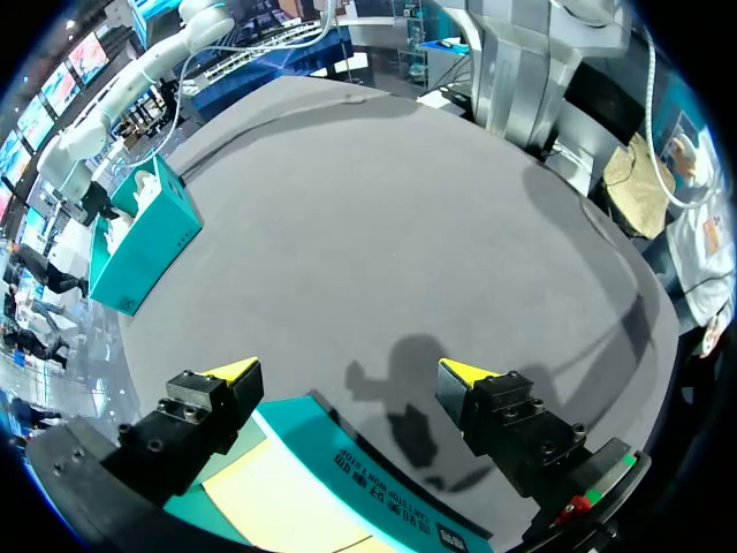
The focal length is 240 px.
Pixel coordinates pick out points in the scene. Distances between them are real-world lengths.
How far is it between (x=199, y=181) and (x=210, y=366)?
0.489 meters

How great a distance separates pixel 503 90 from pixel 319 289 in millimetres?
776

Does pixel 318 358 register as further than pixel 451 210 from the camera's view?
No

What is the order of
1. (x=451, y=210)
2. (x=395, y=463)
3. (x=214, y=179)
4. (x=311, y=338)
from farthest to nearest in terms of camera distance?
(x=214, y=179) > (x=451, y=210) > (x=311, y=338) > (x=395, y=463)

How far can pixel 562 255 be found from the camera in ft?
0.981

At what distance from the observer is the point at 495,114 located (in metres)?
0.582

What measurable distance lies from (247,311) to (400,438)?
0.284 metres

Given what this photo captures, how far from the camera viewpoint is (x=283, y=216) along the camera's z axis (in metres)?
0.408

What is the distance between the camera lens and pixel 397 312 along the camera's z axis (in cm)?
31.3

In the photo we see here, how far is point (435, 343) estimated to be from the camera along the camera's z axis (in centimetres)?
29.0

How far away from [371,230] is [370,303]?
11.4 cm

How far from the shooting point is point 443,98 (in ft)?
2.783

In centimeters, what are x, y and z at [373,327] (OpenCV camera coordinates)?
(1.6, 6.7, 31.1)

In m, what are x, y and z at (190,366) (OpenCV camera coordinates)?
(-0.292, 0.156, 0.322)

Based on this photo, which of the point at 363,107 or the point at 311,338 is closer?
the point at 311,338

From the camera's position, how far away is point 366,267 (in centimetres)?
34.5

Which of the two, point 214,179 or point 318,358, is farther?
point 214,179

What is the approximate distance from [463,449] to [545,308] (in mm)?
226

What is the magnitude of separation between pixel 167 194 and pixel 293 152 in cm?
28.7

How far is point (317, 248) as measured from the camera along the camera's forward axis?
370mm

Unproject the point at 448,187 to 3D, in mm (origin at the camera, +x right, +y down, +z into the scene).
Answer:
(150, -152, 380)

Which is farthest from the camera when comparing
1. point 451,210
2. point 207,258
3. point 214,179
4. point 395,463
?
point 214,179

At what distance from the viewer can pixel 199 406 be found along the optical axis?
2.38 inches
